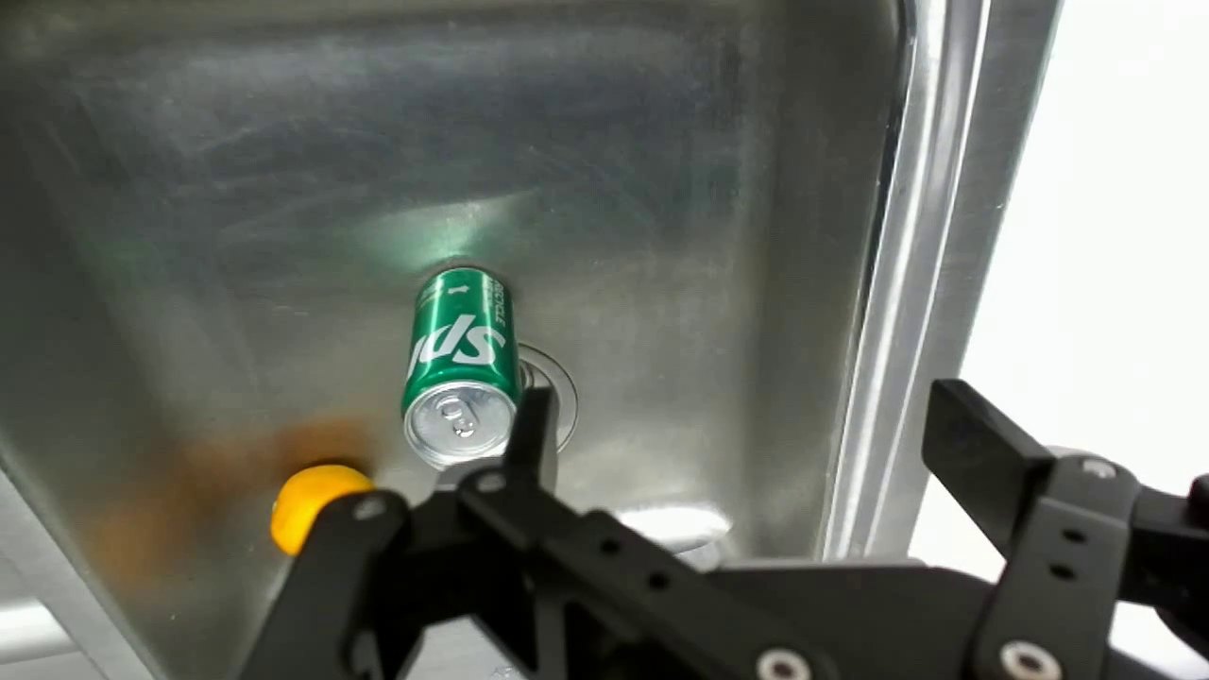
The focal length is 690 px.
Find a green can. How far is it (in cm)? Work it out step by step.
Location: (464, 369)
Edges: (409, 362), (519, 377)
Size in pixels = √((519 - 409)² + (377 - 362)²) = 111 px
Physical size ≈ 5.4 cm
Depth = focal length × physical size / size in pixels = 690 × 5.4 / 111 = 33.6 cm
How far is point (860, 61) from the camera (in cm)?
26.6
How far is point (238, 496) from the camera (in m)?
0.440
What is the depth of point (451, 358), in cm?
32.4
